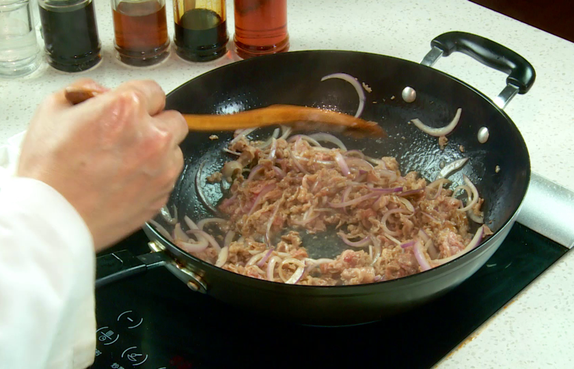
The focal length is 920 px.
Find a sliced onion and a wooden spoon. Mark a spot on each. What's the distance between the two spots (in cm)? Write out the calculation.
Sliced onion: at (201, 190), depth: about 74.9 cm
Wooden spoon: at (266, 117), depth: about 74.7 cm
Offset in the image plane: about 8.0 cm
Depth offset = 74.9 - 74.7 = 0.2 cm
Distance = sqrt(offset in the image plane^2 + depth offset^2) = sqrt(8.0^2 + 0.2^2) = 8.0 cm
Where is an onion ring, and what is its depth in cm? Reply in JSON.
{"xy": [439, 130], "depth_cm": 77.0}
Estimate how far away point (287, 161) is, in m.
0.762
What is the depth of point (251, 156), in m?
0.767
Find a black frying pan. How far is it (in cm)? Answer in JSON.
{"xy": [400, 145], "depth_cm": 78.1}
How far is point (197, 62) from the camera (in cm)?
86.2
